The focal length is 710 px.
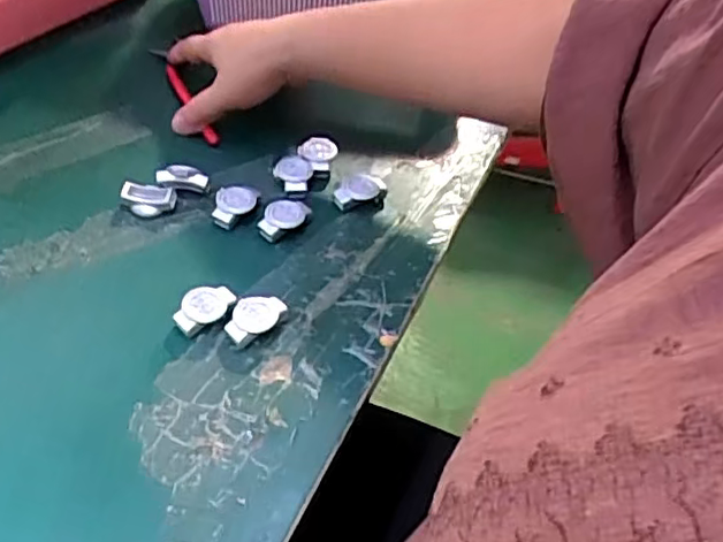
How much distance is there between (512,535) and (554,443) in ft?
0.09

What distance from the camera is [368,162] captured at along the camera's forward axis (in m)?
0.53

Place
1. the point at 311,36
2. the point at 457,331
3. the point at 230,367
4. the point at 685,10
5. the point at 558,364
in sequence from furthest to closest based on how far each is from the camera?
the point at 457,331 → the point at 311,36 → the point at 230,367 → the point at 685,10 → the point at 558,364

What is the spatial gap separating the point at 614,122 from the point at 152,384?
0.875ft

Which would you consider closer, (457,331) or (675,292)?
(675,292)

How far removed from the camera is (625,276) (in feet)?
0.80

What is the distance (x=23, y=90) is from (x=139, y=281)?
0.23 meters

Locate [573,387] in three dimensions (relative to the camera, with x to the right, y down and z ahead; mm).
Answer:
(60, 33, 217)

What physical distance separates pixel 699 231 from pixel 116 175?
0.37 m

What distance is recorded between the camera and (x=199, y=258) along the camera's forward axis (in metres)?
0.43

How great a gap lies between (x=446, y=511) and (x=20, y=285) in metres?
0.30

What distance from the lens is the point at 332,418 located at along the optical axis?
376mm

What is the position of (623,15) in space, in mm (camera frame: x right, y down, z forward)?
(118, -117, 339)

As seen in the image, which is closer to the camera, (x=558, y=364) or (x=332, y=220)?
(x=558, y=364)

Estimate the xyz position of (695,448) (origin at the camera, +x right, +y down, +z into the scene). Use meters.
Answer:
(0.078, 0.041, 0.181)

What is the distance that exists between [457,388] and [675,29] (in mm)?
1014

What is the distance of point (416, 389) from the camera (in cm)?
128.3

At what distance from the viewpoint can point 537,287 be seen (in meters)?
1.46

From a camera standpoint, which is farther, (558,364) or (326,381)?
(326,381)

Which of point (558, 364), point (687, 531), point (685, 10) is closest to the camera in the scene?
point (687, 531)

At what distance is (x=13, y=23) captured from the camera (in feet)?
2.06

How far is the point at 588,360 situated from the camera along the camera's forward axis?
219mm

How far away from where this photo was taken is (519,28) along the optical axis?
434 millimetres
